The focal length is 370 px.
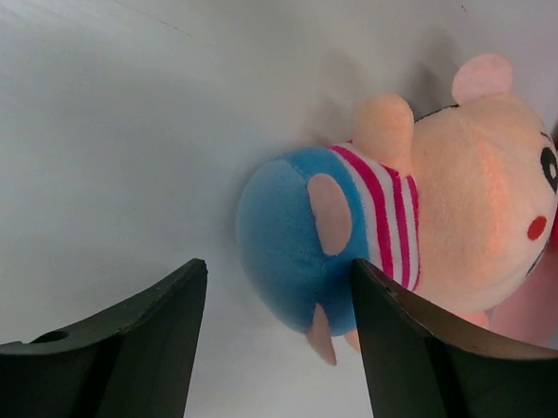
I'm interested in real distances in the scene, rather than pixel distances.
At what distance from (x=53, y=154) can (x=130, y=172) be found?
28mm

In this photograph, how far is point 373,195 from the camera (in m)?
0.149

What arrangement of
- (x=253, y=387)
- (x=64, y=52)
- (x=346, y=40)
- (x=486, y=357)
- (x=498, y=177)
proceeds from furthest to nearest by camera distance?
1. (x=253, y=387)
2. (x=346, y=40)
3. (x=498, y=177)
4. (x=64, y=52)
5. (x=486, y=357)

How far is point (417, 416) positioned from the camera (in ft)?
0.250

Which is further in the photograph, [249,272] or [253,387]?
[253,387]

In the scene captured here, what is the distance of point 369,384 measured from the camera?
11.7cm

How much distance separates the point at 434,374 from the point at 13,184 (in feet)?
0.485

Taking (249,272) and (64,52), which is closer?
(64,52)

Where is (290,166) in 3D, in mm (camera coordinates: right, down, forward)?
(5, -17, 150)

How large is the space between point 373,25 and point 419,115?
6.6 centimetres

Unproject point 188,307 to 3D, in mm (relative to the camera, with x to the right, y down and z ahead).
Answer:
(-30, 32, 121)

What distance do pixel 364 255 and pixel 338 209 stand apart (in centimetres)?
2.2

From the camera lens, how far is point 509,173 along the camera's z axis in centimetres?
15.5

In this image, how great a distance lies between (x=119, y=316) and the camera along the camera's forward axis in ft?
0.294

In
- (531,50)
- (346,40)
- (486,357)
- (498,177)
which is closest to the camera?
(486,357)

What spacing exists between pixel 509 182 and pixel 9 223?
0.655 feet

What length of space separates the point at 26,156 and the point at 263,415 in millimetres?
211

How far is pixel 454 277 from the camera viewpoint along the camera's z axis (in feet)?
0.535

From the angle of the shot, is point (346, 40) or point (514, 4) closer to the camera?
point (346, 40)

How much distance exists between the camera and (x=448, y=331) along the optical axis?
0.080 m

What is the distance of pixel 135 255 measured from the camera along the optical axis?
167mm

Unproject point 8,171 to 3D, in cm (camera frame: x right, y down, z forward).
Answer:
(-9.7, -1.3, 13.3)

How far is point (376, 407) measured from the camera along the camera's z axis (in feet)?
0.358
